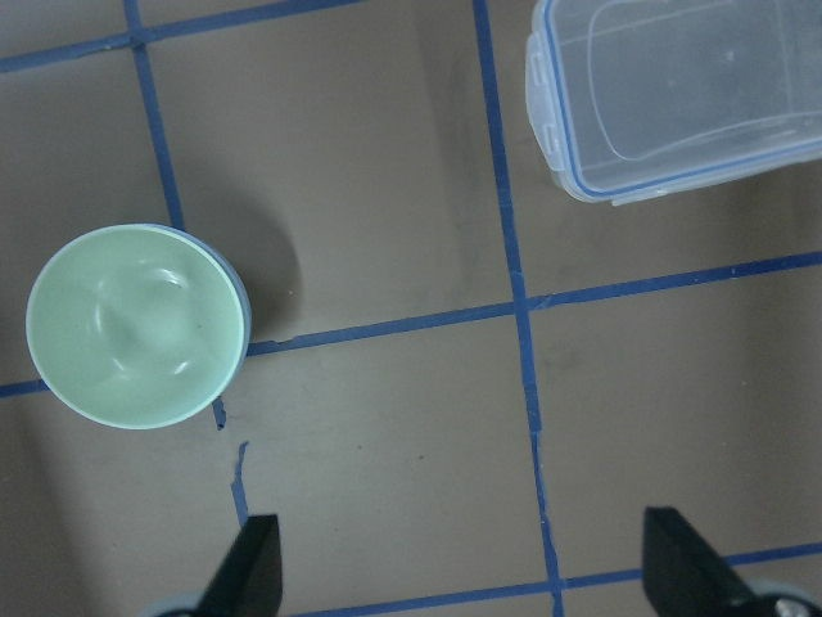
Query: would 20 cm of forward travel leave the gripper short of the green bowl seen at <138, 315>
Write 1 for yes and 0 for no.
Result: 1
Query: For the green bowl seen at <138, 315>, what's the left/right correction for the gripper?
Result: About 22.1 cm to the left, I think.
